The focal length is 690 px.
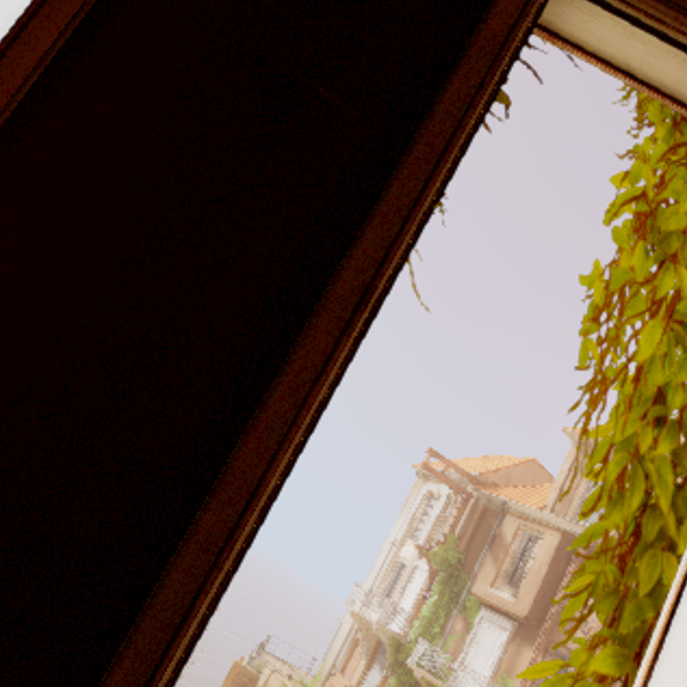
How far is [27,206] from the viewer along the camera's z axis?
1581mm

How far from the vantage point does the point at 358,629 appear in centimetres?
3711

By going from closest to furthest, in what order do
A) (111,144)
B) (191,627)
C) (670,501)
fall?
(191,627)
(111,144)
(670,501)

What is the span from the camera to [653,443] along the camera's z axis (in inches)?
112

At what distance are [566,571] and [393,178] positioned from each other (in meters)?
31.6

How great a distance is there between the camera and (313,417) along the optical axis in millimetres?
1645

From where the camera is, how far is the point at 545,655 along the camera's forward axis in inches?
1173

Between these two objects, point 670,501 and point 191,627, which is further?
point 670,501

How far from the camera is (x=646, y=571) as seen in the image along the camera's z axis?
267 cm

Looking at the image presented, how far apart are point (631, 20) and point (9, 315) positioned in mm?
1895

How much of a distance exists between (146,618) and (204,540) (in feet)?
0.66

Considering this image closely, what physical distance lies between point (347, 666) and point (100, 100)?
38.4 metres

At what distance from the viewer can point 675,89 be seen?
2.31 m

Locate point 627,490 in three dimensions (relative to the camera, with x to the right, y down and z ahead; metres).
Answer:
(0.96, 0.51, 2.73)

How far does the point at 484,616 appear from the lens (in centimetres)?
3176

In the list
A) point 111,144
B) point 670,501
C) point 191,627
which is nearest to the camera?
point 191,627

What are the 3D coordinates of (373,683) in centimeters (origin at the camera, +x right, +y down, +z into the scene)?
(102, 1573, 3374)

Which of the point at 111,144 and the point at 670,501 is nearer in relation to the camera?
the point at 111,144

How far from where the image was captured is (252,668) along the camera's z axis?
1263 inches

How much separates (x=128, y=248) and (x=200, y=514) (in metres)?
0.66

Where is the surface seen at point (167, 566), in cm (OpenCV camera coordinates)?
(-39, 49, 149)

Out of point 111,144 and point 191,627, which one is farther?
point 111,144

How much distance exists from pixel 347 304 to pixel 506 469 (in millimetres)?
36052
